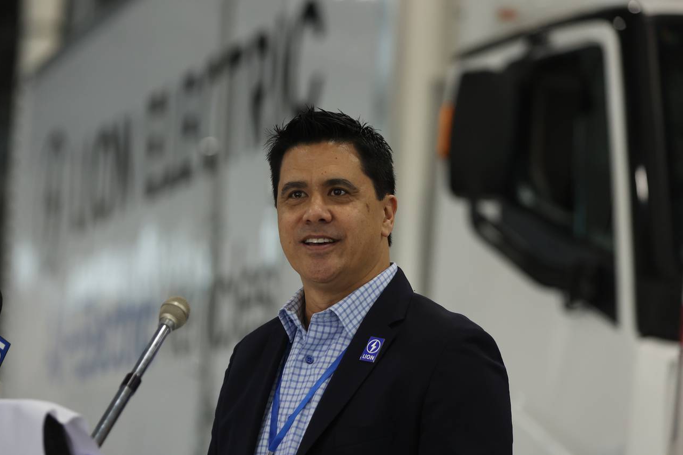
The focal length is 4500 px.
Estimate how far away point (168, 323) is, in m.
6.482
